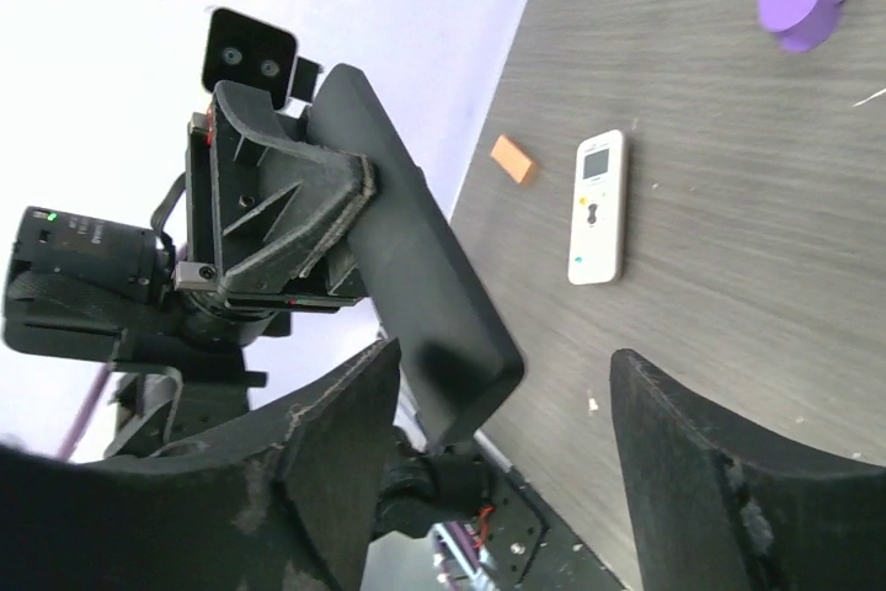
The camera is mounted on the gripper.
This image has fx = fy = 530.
How long is the white remote at its longest point? In millimetres, please. Answer: 132 mm
The white remote vs the small orange block, which is nearer the lens? Answer: The white remote
